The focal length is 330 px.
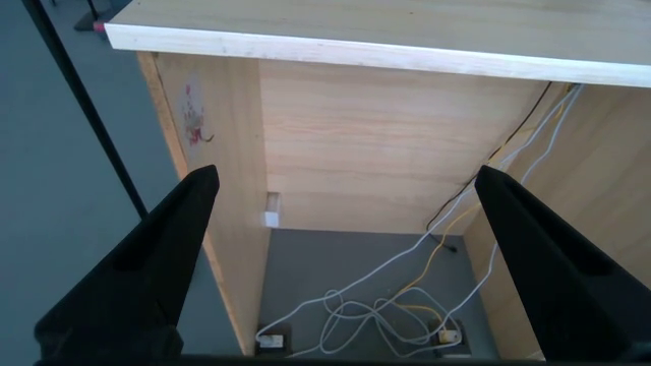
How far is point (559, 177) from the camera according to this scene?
0.85 metres

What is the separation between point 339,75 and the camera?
807 mm

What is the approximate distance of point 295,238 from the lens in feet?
4.08

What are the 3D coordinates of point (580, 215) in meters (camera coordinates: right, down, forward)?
(0.574, 0.050, 0.793)

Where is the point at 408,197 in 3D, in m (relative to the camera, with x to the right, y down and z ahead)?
(0.266, 0.018, 1.138)

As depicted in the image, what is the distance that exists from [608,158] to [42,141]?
187.7 cm

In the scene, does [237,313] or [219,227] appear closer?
[219,227]

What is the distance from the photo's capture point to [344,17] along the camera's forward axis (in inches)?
10.50

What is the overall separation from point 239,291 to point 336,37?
0.60 m

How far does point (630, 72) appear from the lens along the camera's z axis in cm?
24.6

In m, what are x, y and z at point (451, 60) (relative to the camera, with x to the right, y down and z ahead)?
(0.086, -0.092, 0.240)

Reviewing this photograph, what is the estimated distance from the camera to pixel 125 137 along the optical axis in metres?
1.42

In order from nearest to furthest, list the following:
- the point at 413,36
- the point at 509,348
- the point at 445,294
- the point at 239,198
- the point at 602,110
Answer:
the point at 413,36 < the point at 239,198 < the point at 602,110 < the point at 509,348 < the point at 445,294

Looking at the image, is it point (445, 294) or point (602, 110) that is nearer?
point (602, 110)

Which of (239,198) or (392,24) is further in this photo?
(239,198)

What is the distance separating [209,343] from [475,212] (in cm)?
95.4

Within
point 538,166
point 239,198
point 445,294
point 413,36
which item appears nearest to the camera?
point 413,36

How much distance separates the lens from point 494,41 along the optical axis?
256mm

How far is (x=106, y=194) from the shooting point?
4.224 feet

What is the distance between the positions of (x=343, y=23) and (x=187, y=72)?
18.1cm

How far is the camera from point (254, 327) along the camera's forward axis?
0.97 metres

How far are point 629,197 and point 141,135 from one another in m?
1.56

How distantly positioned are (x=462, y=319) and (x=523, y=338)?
183 millimetres
